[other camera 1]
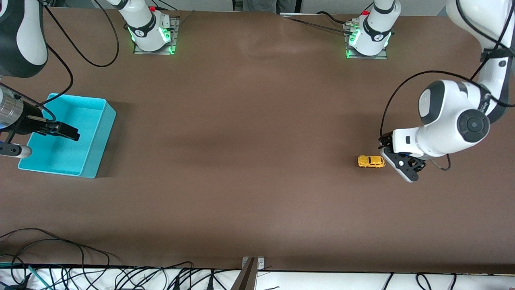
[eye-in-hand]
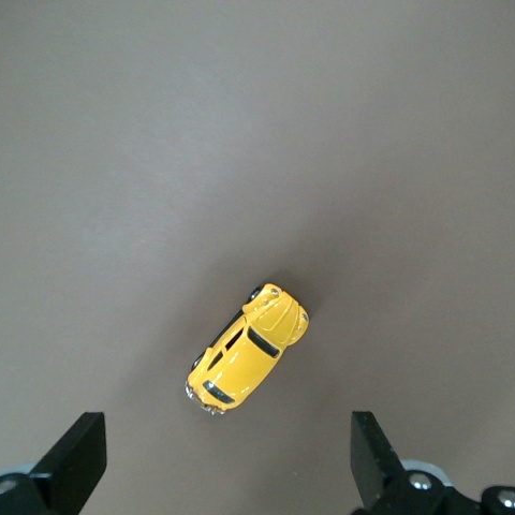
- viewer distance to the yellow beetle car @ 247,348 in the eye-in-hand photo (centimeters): 29.6
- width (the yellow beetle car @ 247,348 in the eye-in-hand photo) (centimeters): 4.6
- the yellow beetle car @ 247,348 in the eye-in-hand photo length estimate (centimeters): 11.1
